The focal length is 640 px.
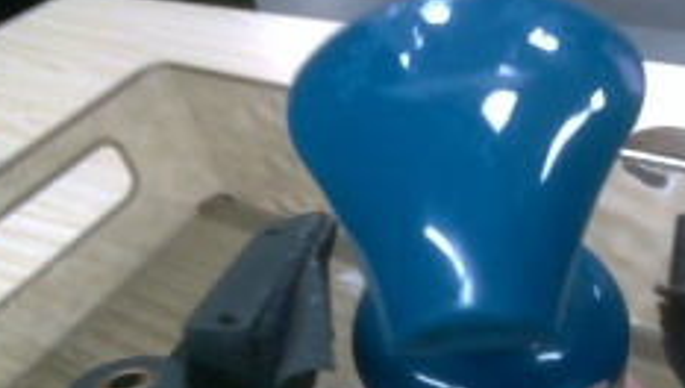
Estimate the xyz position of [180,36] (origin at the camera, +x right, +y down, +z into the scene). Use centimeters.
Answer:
(-11.8, -11.8, 50.7)

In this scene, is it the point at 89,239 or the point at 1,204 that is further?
the point at 89,239

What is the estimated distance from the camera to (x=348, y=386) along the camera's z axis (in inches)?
9.27

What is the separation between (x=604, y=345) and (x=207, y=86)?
24.5 cm

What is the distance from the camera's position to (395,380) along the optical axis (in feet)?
0.221

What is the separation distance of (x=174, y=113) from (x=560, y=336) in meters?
0.263

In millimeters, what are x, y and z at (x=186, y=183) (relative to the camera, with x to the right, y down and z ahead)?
(-73, -5, 321)

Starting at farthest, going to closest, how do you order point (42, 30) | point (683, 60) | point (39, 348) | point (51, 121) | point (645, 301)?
point (683, 60)
point (42, 30)
point (51, 121)
point (39, 348)
point (645, 301)

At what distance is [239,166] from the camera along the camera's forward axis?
313 millimetres

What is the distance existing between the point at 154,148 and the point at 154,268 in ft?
0.181

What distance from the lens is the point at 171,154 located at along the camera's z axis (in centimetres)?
31.0

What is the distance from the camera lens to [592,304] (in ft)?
0.216

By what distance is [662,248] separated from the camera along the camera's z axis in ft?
0.657

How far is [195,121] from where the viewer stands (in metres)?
0.306

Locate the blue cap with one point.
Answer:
(465, 216)

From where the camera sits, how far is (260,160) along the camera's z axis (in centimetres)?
30.1

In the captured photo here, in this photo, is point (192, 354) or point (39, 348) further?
point (39, 348)

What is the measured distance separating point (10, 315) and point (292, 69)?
0.765ft
